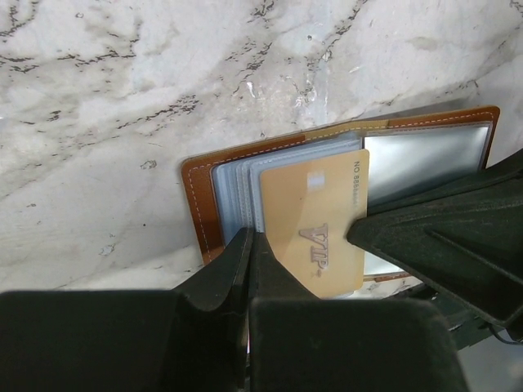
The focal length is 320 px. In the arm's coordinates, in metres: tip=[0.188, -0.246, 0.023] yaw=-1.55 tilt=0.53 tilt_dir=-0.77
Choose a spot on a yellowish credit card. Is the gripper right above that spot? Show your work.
Yellowish credit card: at (314, 220)
Where the gripper would land: (240, 225)
Gap right in the picture ≈ 0.033 m
Gap up in the picture ≈ 0.004 m
Picture right, in the arm's axes = (cos(yaw), sin(yaw)) = (cos(-1.55), sin(-1.55)) = (0.021, -1.000)
Picture up, in the arm's axes = (-sin(yaw), cos(yaw)) = (1.000, 0.021)
Move = gap right · picture right + gap up · picture up = 0.033 · (0.021, -1.000) + 0.004 · (1.000, 0.021) = (0.005, -0.033) m
Target = tip + move = (0.188, -0.246) + (0.005, -0.033) = (0.193, -0.279) m
Length of the move = √(0.005² + (-0.033)²) = 0.033 m
Lined up (within 0.02 m)? 0.033 ≥ 0.02, so no
